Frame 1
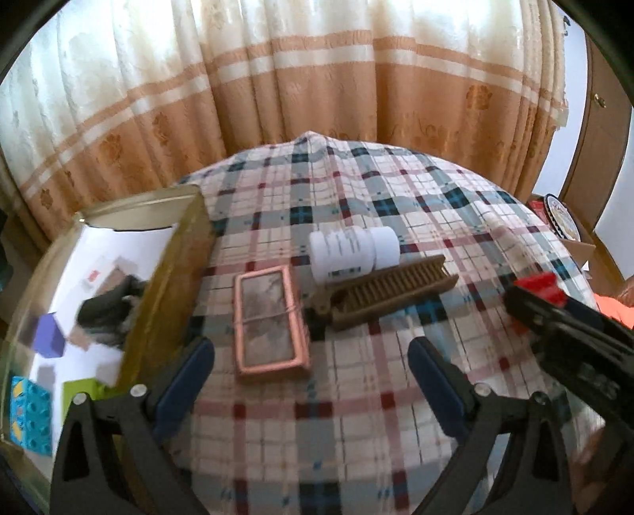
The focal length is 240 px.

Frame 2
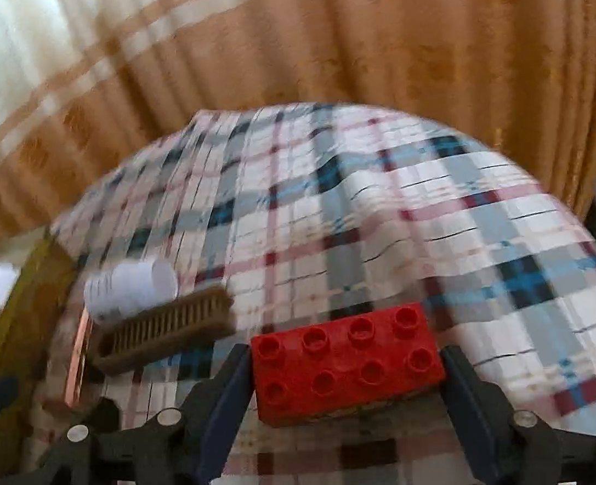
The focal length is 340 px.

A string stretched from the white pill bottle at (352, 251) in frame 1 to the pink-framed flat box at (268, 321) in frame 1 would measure 6.3 cm.
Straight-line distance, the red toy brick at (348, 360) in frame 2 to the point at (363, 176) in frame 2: 12.1 cm.
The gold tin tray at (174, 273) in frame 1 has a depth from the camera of 13.6 cm.
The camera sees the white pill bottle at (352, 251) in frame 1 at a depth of 14.2 cm.
